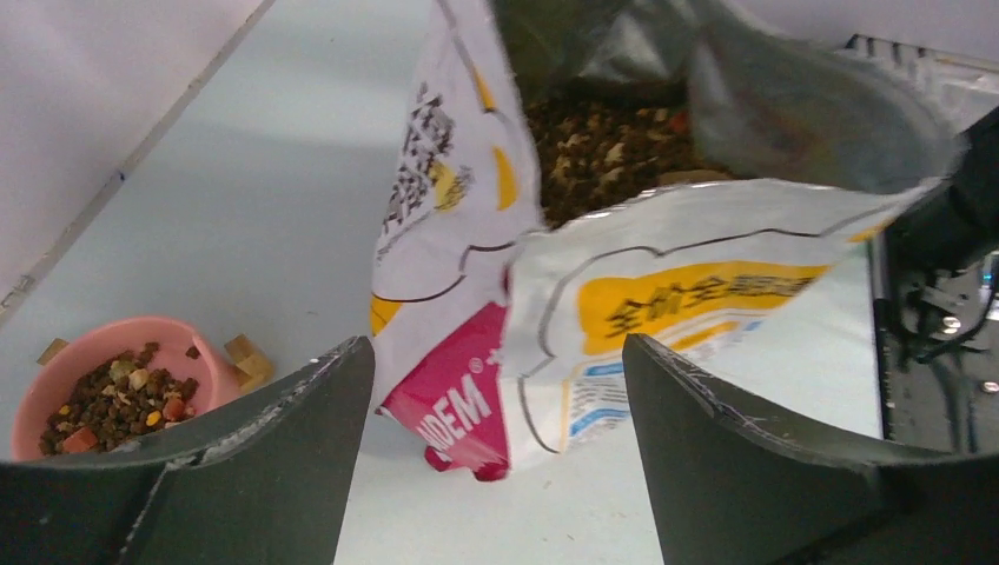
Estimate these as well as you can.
How distant is the small brown block @ (57, 344) from the gripper fingertips (inches)? Answer in a sentence.
Answer: The distance from the fingertips to the small brown block @ (57, 344) is 15.1 inches.
Please estimate how far the pink bowl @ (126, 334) lies ahead of the gripper tips along its pointing axis. In inches, please. Answer in a sentence.
Answer: Along where the gripper points, the separation between its tips and the pink bowl is 5.0 inches.
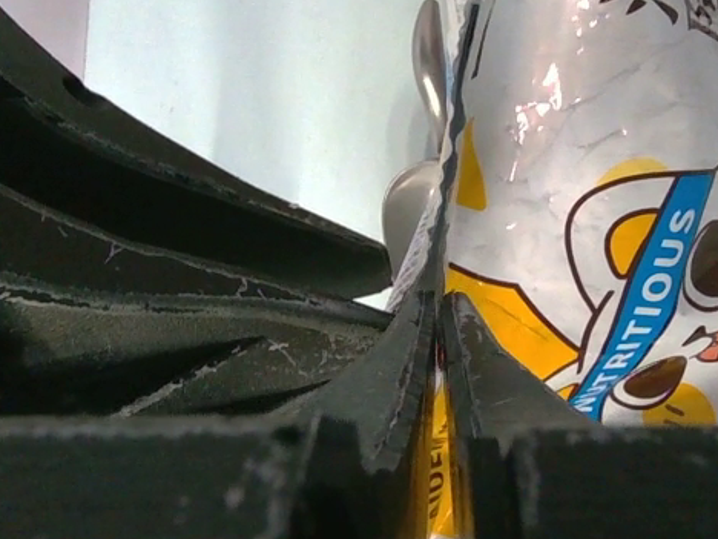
How distant is the printed cat-food bag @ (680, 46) from the gripper fingertips (inches)? Answer in a sentence.
Answer: The distance from the fingertips to the printed cat-food bag is 3.3 inches.
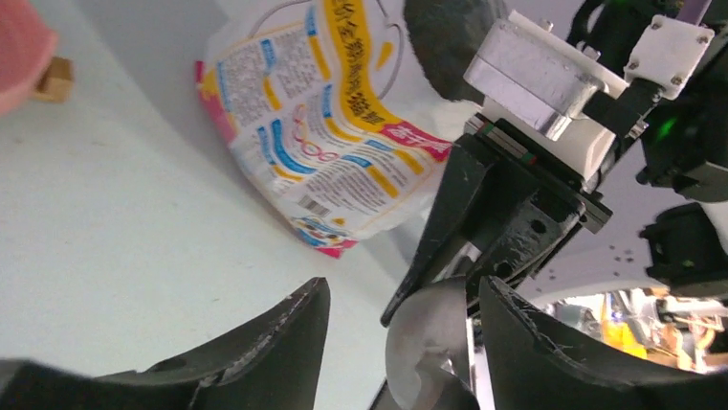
How distant is the pink bowl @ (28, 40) from the gripper fingertips (inches)? Answer in a sentence.
Answer: The distance from the fingertips to the pink bowl is 15.4 inches.
